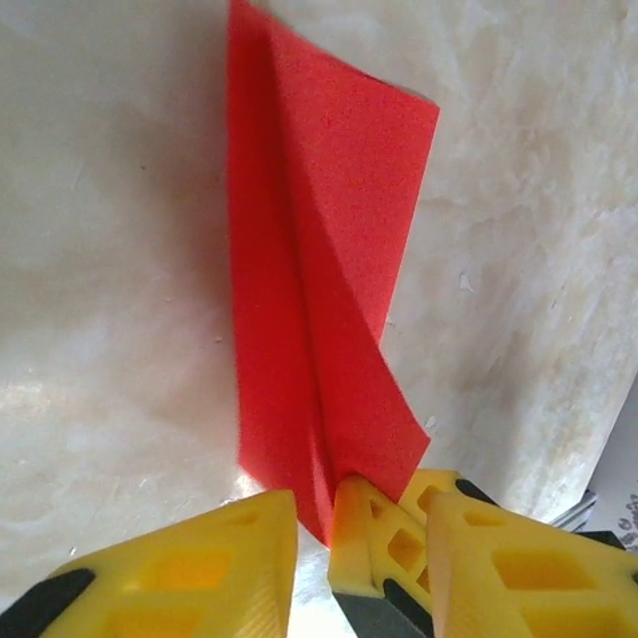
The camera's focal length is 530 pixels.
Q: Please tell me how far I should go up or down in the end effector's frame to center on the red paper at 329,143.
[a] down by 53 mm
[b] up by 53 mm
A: b
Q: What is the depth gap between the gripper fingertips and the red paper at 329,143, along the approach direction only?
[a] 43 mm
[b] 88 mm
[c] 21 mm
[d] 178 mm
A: b
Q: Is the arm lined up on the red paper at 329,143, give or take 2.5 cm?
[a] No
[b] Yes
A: a
